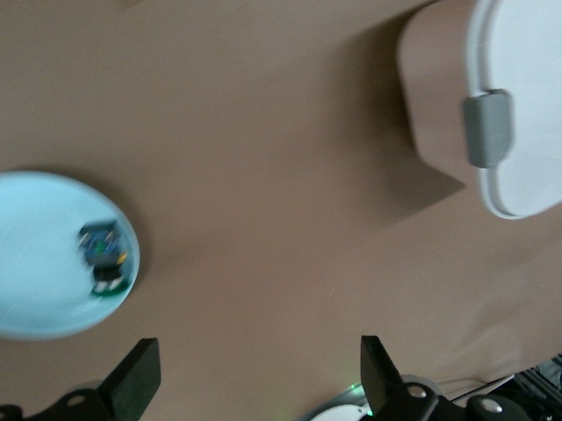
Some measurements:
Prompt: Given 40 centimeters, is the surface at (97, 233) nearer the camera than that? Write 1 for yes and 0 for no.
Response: 1

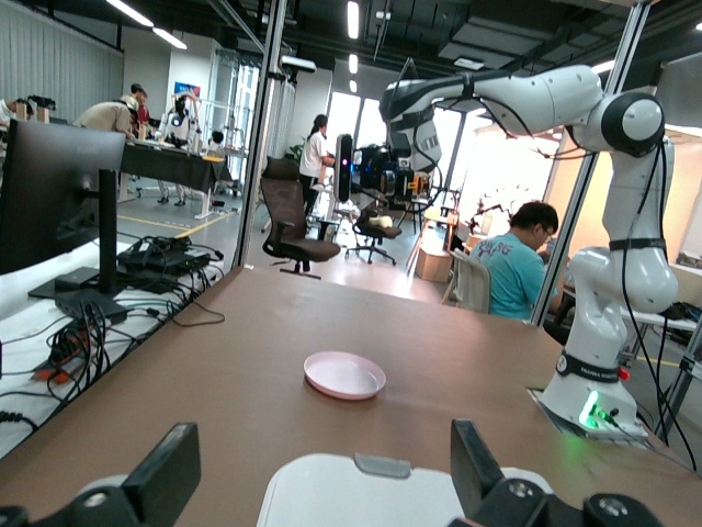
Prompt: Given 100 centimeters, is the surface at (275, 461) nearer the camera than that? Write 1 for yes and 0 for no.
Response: 1

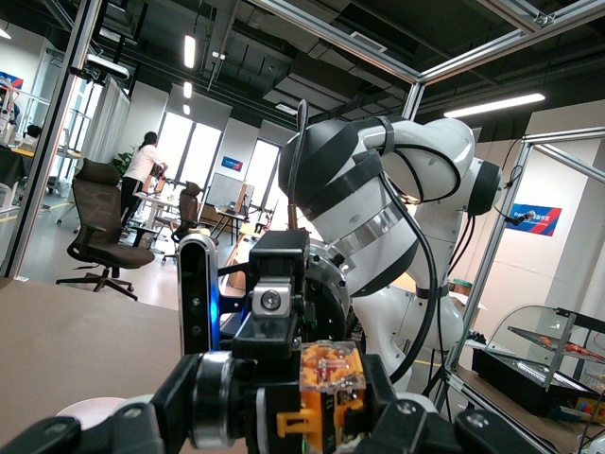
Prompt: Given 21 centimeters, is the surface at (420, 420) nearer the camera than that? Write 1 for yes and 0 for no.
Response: 1

